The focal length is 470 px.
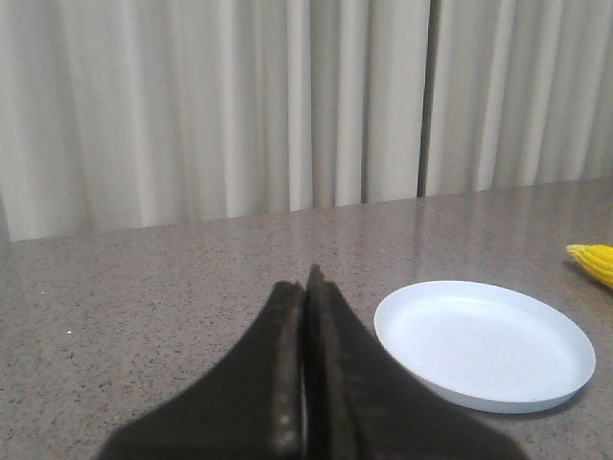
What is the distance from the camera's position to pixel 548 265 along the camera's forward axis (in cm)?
59.0

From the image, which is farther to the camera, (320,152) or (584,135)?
(584,135)

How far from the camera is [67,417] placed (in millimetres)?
355

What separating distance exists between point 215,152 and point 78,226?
237 millimetres

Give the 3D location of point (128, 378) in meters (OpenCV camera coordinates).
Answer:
(-0.150, 0.142, 0.397)

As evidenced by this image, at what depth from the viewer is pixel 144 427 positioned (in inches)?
2.21

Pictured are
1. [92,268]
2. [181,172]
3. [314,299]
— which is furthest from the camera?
[181,172]

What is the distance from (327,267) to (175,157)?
0.313m

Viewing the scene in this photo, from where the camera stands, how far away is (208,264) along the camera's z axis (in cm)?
60.4

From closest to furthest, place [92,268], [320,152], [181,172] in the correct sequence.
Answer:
[92,268], [181,172], [320,152]

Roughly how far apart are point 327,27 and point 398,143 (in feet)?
0.765

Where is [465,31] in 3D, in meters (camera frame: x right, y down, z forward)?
(0.272, -0.306, 0.815)

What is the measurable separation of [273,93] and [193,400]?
0.723 metres

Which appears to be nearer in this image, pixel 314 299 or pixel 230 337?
pixel 314 299

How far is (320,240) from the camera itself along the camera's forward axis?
67.9 cm

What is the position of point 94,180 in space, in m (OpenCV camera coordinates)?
(-0.324, -0.043, 0.719)

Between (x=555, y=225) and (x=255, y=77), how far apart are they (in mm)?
515

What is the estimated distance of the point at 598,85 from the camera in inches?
36.43

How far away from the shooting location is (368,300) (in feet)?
1.684

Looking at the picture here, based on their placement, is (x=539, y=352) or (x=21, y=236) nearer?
(x=539, y=352)

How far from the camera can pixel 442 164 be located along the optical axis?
882mm

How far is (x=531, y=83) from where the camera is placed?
89.2 cm

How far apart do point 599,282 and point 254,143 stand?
51.1 centimetres
